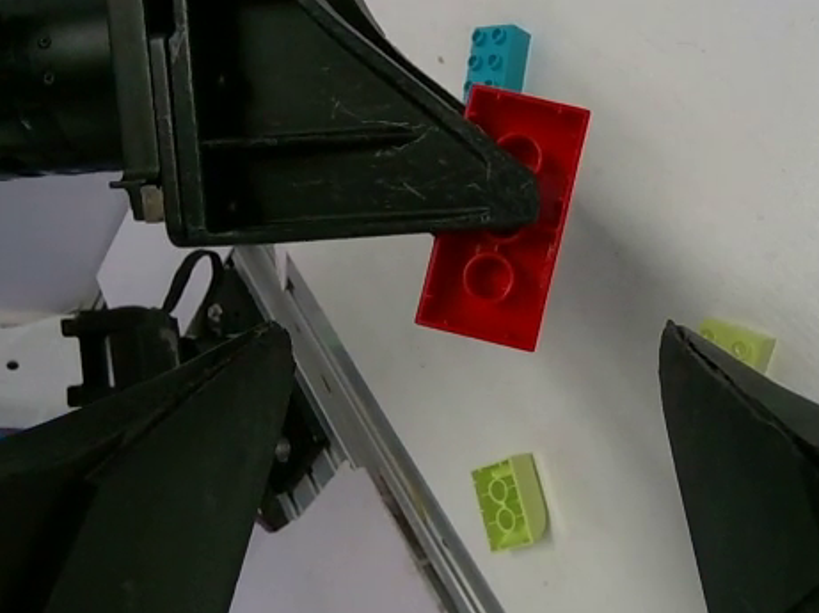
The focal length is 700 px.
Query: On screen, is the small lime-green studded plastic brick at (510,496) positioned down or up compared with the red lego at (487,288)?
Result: down
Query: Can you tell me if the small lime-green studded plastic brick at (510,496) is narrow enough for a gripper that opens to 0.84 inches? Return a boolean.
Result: false
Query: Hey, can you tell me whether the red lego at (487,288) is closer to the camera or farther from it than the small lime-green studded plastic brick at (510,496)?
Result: closer
